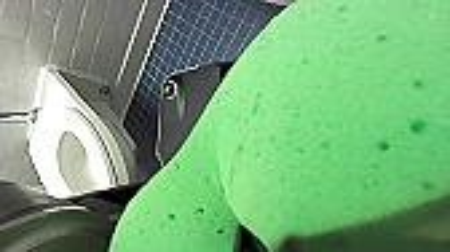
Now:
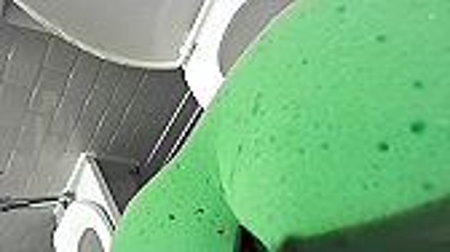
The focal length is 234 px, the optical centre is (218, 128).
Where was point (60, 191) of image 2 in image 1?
[28, 108]
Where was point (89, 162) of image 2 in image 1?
[53, 74]
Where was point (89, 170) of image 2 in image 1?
[55, 81]
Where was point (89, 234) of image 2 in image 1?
[68, 137]
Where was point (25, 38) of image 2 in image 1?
out of view
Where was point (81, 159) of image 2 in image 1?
[43, 73]
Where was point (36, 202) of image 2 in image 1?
[4, 116]
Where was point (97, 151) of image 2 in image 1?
[59, 65]
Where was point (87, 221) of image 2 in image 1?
[61, 125]
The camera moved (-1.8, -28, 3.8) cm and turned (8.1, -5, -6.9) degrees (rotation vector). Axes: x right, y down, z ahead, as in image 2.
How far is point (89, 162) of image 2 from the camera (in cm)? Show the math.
Match in image 1: (53, 74)
Lens distortion: small
Corrected for the turn = (53, 74) rotated by (-8.1, 5, 6.9) degrees = (91, 93)
Shift in y = 93 − 162 = -69 px
Pixels from centre = 93 − 128 = -35 px
Depth = (focal length × move down − pixels from centre × move ahead) ÷ shift = (234 × (-28) − (-35) × 3.8) ÷ (-69) = (-6552 − (-133)) ÷ (-69) = -6419 ÷ (-69) = 93.0 cm
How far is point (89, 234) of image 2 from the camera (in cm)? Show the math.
Match in image 1: (68, 137)
Lens distortion: small
Corrected for the turn = (68, 137) rotated by (-8.1, 5, 6.9) degrees = (92, 153)
Shift in y = 153 − 234 = -81 px
Pixels from centre = 153 − 128 = 25 px
Depth = (focal length × move down − pixels from centre × move ahead) ÷ shift = (234 × (-28) − 25 × 3.8) ÷ (-81) = (-6552 − 95) ÷ (-81) = -6647 ÷ (-81) = 82.1 cm
